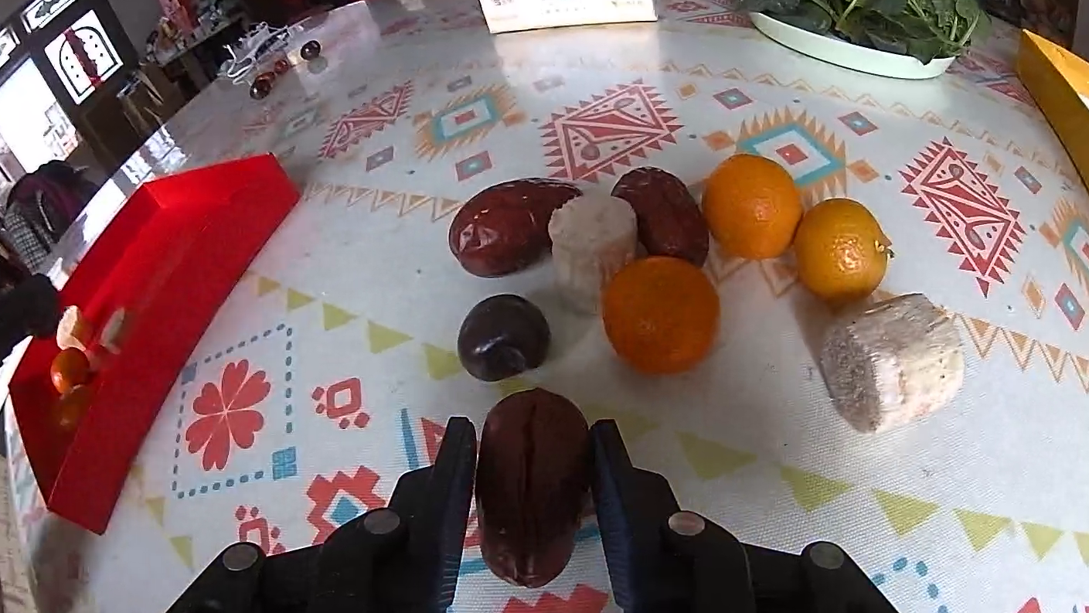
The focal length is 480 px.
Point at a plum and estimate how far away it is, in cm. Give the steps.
Position in the image: (503, 335)
Opposite edges: (456, 352), (546, 321)
Size in pixels = √((546 - 456)² + (352 - 321)²) = 95 px
Real size ≈ 2.9 cm
Depth = focal length × real size / size in pixels = 480 × 2.9 / 95 = 14.7 cm
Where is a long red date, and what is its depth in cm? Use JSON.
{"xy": [529, 483], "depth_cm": 10.2}
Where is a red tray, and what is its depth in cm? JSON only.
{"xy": [171, 239], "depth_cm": 29.6}
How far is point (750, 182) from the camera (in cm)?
13.6
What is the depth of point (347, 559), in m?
0.066
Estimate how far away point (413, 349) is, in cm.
17.1
